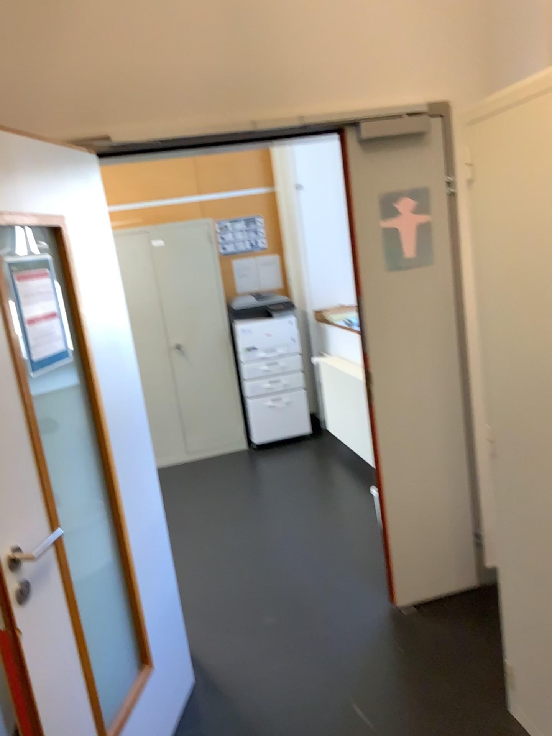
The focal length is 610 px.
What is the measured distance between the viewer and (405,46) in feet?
7.62

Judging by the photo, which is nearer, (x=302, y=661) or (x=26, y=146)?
(x=26, y=146)

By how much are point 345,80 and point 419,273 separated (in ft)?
2.58

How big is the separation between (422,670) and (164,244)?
11.5ft

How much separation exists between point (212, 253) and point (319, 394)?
140 centimetres

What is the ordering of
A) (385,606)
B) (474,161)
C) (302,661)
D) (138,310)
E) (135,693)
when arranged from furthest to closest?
(138,310) → (385,606) → (302,661) → (135,693) → (474,161)

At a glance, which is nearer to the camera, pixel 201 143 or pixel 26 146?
pixel 26 146

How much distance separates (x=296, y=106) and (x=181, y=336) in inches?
112

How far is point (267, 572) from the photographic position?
304 cm

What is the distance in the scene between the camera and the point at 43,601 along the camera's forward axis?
151 centimetres

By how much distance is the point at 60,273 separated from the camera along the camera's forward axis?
178 centimetres

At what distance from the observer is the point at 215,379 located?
16.3 feet

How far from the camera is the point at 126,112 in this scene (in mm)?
2098

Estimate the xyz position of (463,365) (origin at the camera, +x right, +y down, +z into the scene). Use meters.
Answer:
(0.80, 0.02, 2.61)

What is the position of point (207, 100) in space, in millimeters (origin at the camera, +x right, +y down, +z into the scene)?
(-239, -916, 2168)

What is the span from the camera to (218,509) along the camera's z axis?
3.84 m

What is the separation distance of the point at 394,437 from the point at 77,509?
1330 millimetres

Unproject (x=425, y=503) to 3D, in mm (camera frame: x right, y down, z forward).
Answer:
(655, 622, 2666)

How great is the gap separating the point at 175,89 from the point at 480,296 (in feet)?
4.16

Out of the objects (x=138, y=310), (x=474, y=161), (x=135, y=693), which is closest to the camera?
(x=474, y=161)

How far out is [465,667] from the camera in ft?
7.29

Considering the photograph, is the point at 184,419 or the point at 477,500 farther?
the point at 184,419

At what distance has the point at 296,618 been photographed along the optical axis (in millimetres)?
2633
